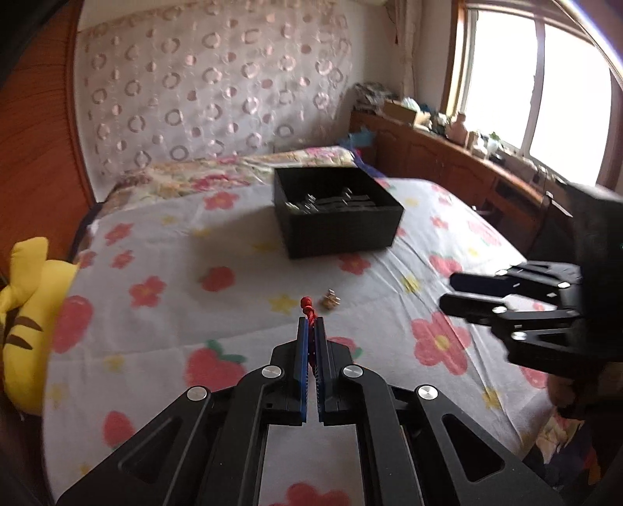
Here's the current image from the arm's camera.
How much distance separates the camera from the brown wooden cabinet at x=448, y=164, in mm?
It's 1236 mm away.

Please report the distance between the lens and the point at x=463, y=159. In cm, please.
I'd estimate 112.0 cm.

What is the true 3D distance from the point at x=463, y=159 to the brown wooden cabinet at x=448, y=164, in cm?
About 12.6 cm apart.

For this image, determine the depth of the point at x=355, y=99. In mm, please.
Somewhere near 1848 mm.

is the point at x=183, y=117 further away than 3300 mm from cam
No

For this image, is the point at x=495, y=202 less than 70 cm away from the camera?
No

